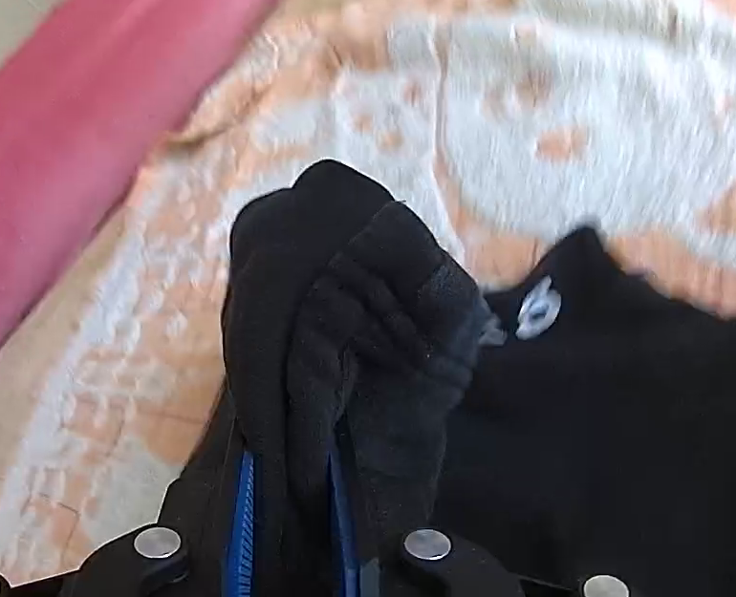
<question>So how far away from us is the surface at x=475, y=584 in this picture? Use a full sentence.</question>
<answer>The surface at x=475, y=584 sits 7.0 cm from the camera.</answer>
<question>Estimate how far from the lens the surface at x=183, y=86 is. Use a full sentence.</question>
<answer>The z-distance from the camera to the surface at x=183, y=86 is 56.9 cm.</answer>
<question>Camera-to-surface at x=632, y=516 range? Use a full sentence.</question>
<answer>The distance between the lens and the surface at x=632, y=516 is 14.6 cm.</answer>
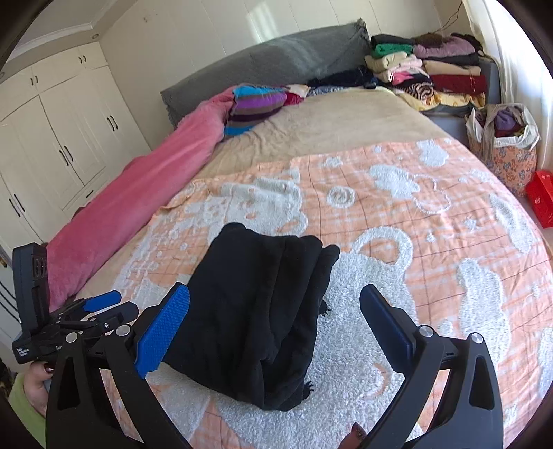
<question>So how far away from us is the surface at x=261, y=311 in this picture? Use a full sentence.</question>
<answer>The surface at x=261, y=311 sits 20.7 cm from the camera.</answer>
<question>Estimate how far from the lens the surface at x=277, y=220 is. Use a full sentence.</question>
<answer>The z-distance from the camera to the surface at x=277, y=220 is 41.3 cm.</answer>
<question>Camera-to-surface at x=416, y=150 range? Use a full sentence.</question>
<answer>The distance between the lens and the surface at x=416, y=150 is 43.2 cm.</answer>
